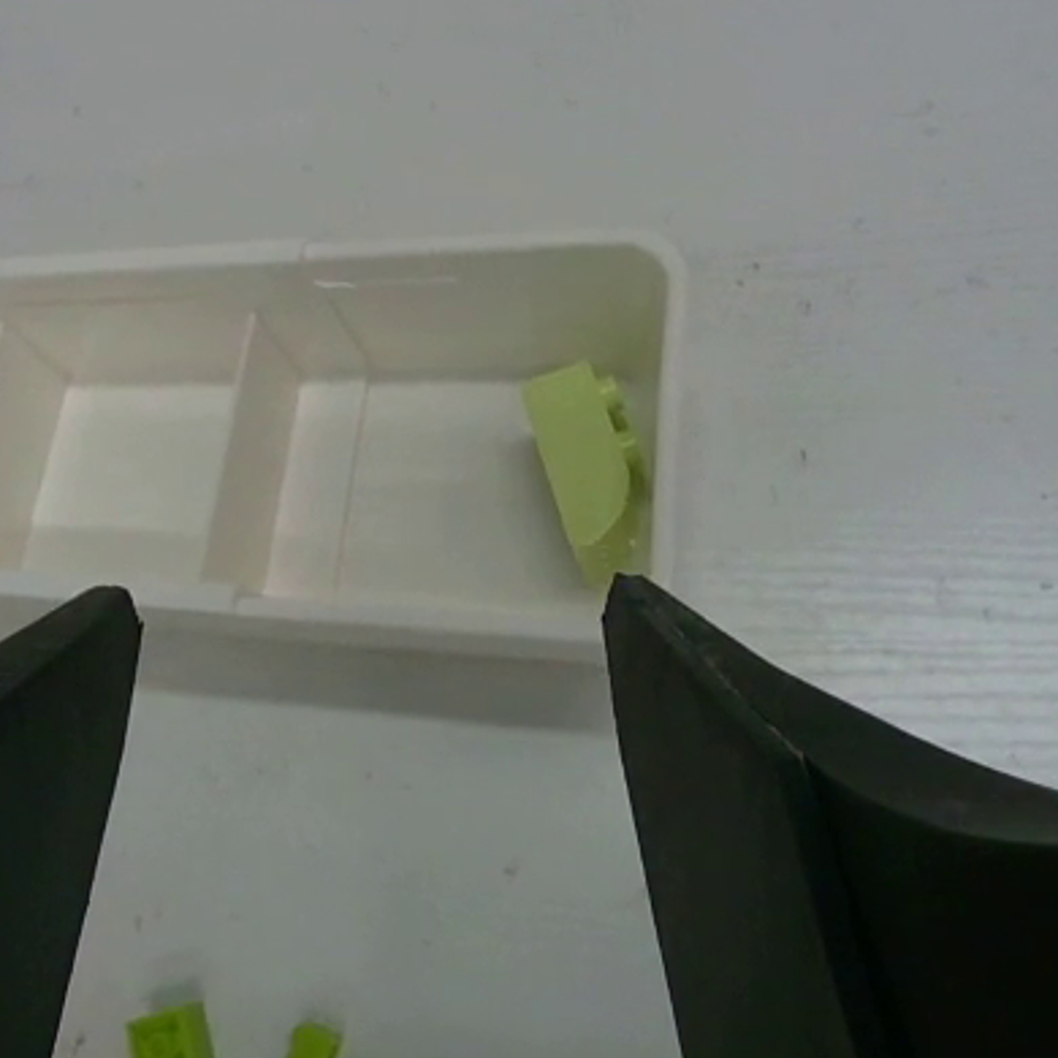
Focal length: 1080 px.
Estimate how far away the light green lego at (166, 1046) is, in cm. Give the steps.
Physical size ~ 2.0 cm
Edge pixels: (132, 1055), (208, 1036)
Apparent size = sqrt((208 - 132)**2 + (1055 - 1036)**2) = 78 px
Depth = focal length * physical size / apparent size = 1080 * 2.0 / 78 = 27.7 cm
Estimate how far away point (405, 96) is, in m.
0.37
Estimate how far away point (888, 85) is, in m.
0.31
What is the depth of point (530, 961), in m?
0.26
